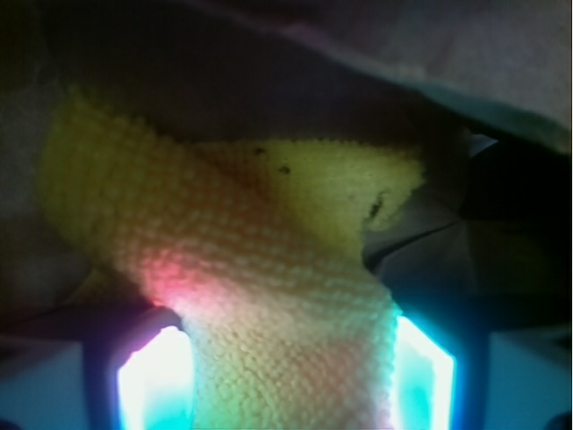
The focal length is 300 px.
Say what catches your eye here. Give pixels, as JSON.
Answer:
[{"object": "yellow cloth", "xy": [287, 296]}]

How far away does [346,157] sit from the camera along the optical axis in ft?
0.263
